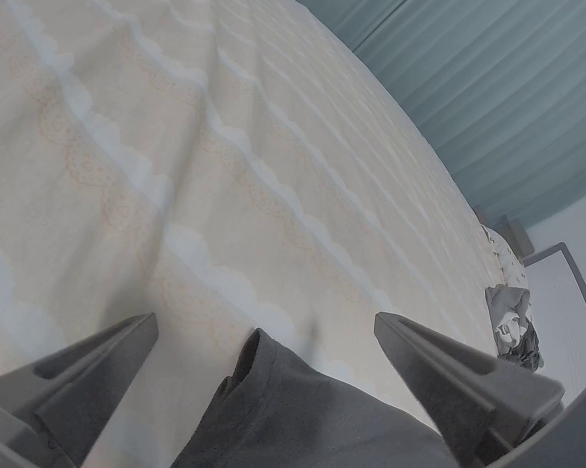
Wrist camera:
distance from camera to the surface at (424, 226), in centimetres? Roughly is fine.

37 centimetres

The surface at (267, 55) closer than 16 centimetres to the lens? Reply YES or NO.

NO

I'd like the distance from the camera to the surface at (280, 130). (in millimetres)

198 millimetres

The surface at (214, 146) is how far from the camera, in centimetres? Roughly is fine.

14 centimetres

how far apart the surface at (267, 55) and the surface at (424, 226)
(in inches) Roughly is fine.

14 inches

